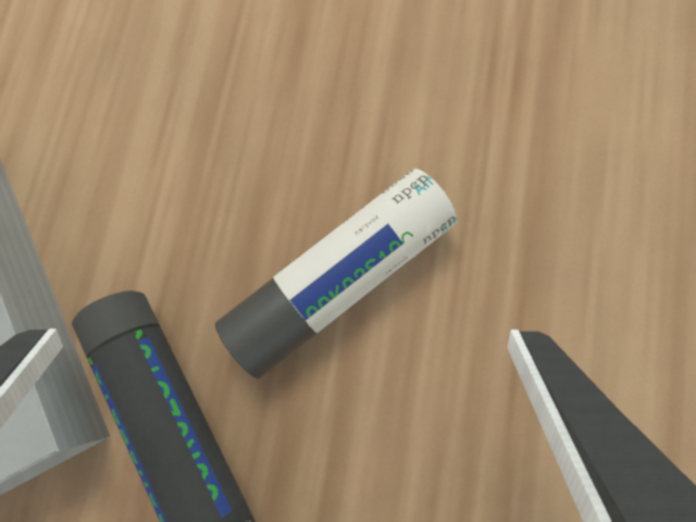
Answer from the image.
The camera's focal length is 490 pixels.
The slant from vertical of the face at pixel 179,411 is 38°.
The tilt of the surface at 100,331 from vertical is 89°.
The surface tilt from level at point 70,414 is 90°.
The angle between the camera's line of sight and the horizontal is 78°.
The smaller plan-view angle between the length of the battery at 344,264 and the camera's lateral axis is 38°.
